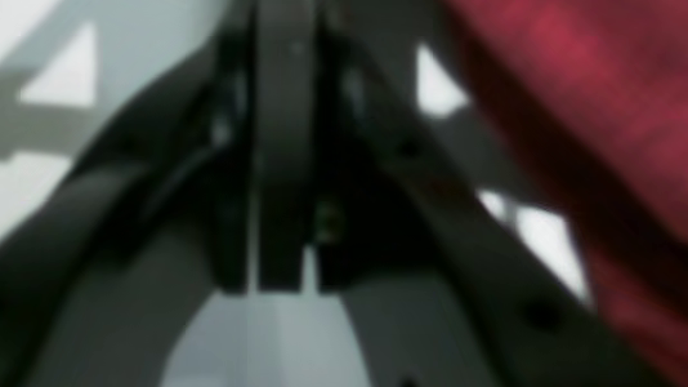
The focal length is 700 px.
Of the spot at <598, 364> and the spot at <639, 245>, the more remote from the camera is the spot at <639, 245>.
The actual distance between the spot at <639, 245> and the spot at <99, 32> is close to 13.1 centimeters.
Of the pair the spot at <5, 99> and the spot at <549, 297>, the one farther out is the spot at <5, 99>.
The depth of the spot at <528, 23> is 14.8 centimeters.
Of the spot at <504, 336> and the spot at <99, 32>, the camera is closer to the spot at <504, 336>.
The distance from the spot at <598, 364> to the spot at <5, 99> is 14.1 centimeters.
In the real scene, the spot at <549, 297> and the spot at <528, 23> are separated by 9.2 centimeters, point to point.
